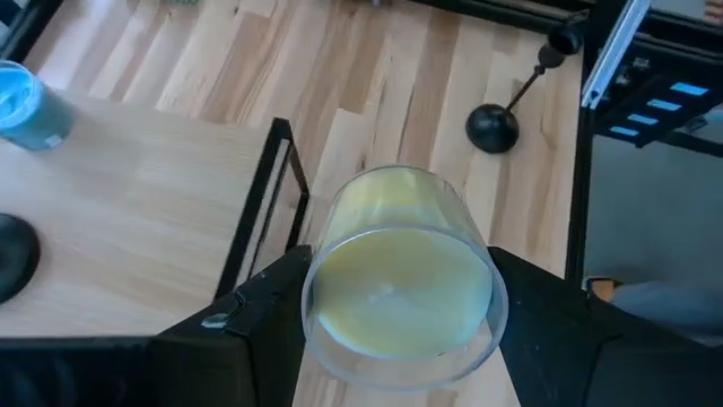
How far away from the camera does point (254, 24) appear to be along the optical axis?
0.508 meters

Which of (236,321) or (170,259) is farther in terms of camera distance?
(170,259)

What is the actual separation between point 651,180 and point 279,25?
1.532 metres

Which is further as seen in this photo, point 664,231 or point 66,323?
point 664,231

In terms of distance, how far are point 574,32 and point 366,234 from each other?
343mm

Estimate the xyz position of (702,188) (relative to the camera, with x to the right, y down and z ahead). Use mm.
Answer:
(1314, -71, 1406)

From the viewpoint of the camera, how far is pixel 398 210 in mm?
87

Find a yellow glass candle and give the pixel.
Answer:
(402,277)

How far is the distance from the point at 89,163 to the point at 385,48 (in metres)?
0.381

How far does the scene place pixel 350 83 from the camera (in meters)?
0.489

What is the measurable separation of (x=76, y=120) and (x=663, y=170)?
5.934ft

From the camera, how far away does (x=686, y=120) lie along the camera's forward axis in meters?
0.594

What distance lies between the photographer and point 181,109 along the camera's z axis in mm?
464

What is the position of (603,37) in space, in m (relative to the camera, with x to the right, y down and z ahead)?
(0.331, -0.232, 0.499)

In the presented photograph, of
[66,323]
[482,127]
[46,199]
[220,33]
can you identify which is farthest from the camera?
[220,33]

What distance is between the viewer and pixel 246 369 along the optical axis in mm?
65

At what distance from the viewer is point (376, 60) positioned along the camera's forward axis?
502 millimetres

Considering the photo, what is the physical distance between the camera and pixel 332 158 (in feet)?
1.497
